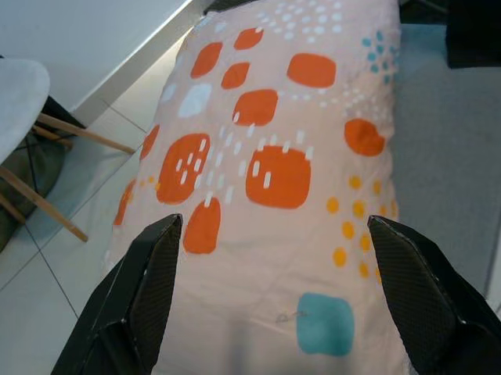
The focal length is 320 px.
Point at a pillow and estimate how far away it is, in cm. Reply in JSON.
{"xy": [264, 148], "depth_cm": 32.7}
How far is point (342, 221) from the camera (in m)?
0.28
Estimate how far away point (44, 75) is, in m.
0.90
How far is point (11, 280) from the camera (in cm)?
110.6
